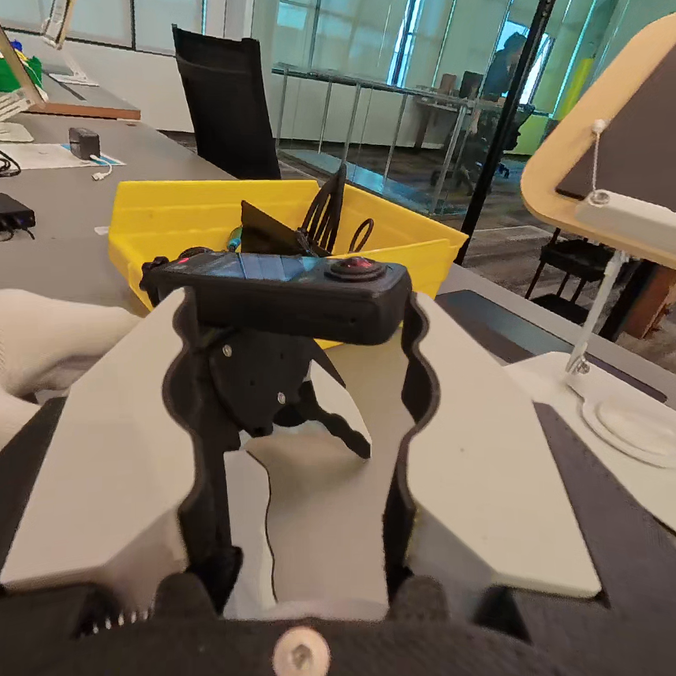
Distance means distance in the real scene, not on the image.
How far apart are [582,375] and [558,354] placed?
0.04 metres

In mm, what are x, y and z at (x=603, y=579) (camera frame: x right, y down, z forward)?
(35, 32, 64)

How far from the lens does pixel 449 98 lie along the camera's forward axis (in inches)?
145.21

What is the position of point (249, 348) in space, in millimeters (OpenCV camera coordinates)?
(-44, 5, 224)

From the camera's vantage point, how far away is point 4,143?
3.520ft

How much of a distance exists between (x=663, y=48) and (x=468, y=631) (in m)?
0.52

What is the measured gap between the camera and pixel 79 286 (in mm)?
453

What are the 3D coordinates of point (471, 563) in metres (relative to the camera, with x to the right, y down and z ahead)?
(0.018, 0.031, 0.065)

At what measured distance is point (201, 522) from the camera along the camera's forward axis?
7.3 cm

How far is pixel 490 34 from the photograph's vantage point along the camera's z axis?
5084 mm

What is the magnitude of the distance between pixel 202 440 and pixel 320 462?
141 millimetres

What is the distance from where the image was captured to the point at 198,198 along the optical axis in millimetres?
484

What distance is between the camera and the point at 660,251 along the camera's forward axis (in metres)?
0.34

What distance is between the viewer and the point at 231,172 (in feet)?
4.55

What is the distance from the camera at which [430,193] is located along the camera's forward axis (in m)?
4.42
